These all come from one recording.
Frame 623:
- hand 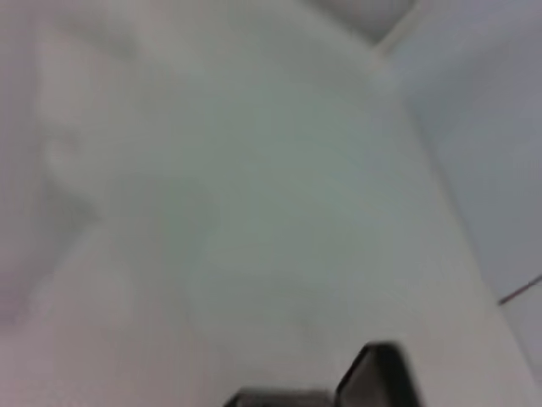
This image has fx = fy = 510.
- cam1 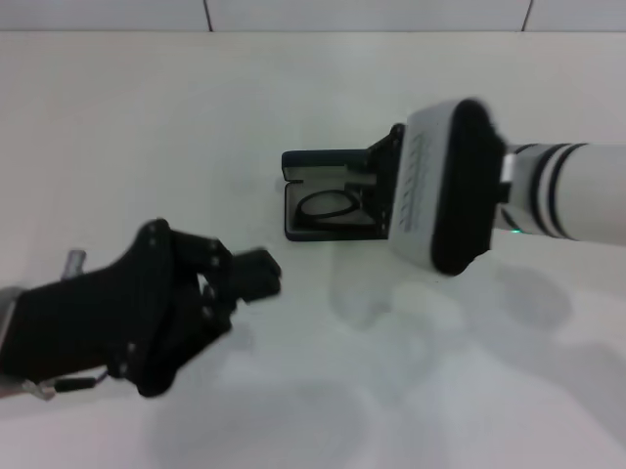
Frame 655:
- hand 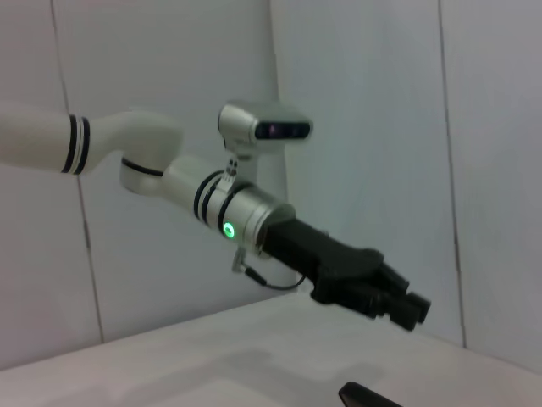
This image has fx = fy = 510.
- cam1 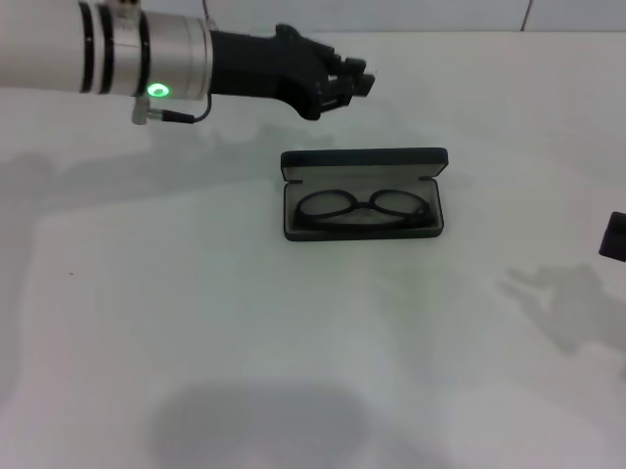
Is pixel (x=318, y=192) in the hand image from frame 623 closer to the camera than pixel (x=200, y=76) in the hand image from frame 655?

Yes.

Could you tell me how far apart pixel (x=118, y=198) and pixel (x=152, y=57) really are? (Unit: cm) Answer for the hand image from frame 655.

~24.3 cm.

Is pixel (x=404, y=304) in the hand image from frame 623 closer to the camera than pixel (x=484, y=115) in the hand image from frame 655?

Yes.

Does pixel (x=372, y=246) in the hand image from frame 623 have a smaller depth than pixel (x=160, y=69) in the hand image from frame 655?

Yes.

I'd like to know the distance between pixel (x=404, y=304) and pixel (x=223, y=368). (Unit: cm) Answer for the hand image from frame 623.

~16.3 cm.

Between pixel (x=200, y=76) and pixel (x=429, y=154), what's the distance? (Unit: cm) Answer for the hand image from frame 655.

~43.0 cm.

